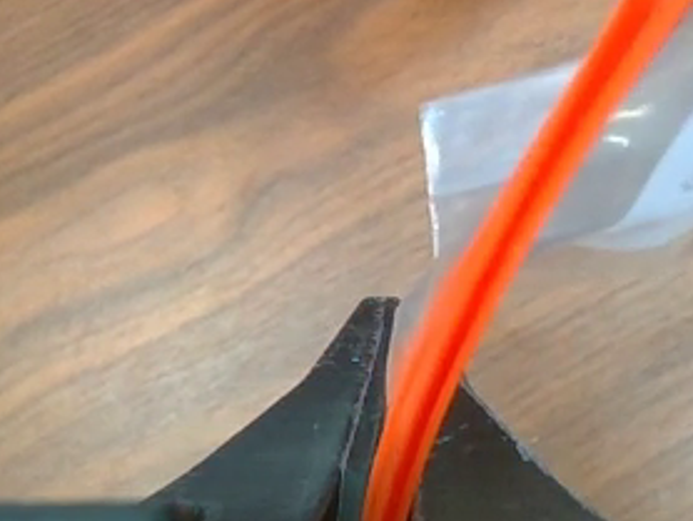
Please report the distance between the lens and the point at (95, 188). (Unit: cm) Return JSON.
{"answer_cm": 33.2}
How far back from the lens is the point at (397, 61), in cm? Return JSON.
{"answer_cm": 31.3}
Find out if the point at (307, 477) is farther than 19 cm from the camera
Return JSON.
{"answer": false}
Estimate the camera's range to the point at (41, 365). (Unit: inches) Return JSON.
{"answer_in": 12.9}
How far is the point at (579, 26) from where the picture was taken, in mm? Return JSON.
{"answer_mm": 300}
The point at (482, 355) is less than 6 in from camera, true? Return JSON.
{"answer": false}
